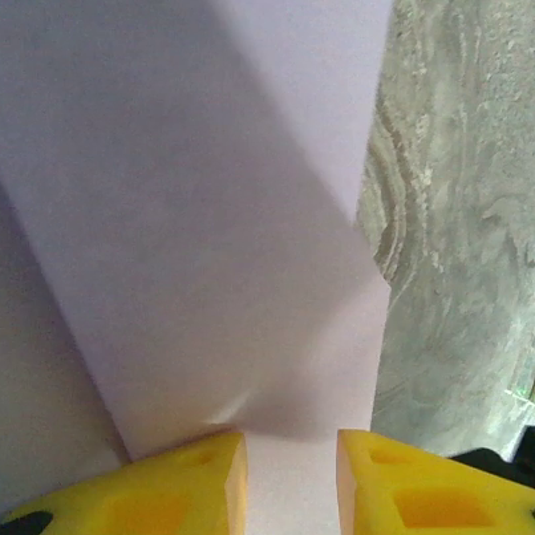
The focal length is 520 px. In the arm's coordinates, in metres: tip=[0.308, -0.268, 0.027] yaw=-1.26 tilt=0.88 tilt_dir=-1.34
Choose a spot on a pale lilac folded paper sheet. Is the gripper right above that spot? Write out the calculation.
Pale lilac folded paper sheet: pixel (222, 211)
Going straight down, the gripper lands at: (234, 423)
Error right in the picture ≈ 0.000 m
Error up in the picture ≈ 0.044 m
Picture right, in the arm's axes = (cos(yaw), sin(yaw)) = (cos(-1.26), sin(-1.26)) = (0.306, -0.952)
Picture up, in the arm's axes = (-sin(yaw), cos(yaw)) = (0.952, 0.306)
Move = error right × picture right + error up × picture up = 0.000 × (0.306, -0.952) + 0.044 × (0.952, 0.306) = (0.042, 0.013) m
New position = tip + move = (0.308, -0.268) + (0.042, 0.013) = (0.350, -0.255) m
Length of the move = √(0.042² + 0.013²) = 0.044 m
Lined up (within 0.02 m)? 0.044 ≥ 0.02, so no
